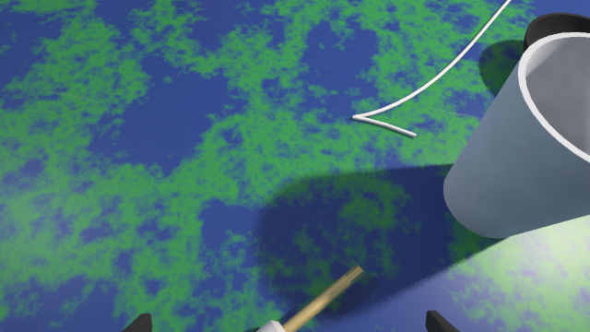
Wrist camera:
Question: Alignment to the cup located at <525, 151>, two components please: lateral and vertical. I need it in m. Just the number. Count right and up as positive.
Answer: (0.101, 0.064)

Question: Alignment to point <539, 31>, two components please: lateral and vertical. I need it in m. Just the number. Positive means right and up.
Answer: (0.217, 0.137)

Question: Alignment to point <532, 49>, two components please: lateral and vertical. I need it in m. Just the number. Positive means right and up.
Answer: (0.110, 0.107)

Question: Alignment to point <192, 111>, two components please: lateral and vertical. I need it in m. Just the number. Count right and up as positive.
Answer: (-0.074, 0.073)

